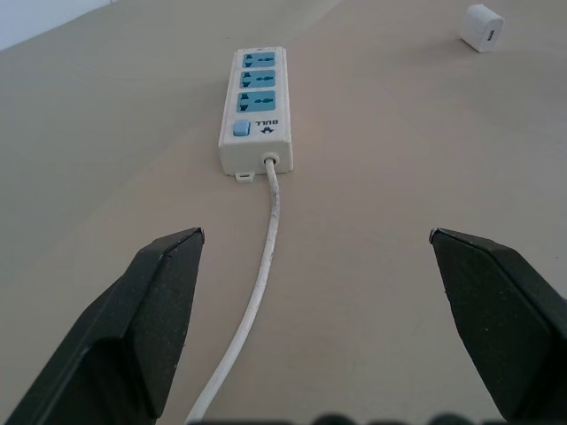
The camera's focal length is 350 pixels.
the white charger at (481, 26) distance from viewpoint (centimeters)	38.9
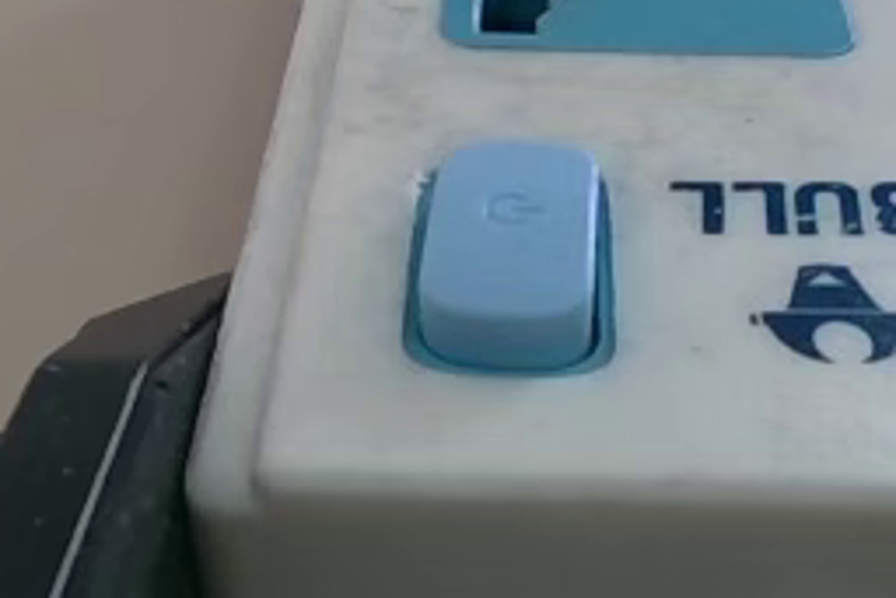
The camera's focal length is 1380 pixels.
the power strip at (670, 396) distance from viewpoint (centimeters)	8.0
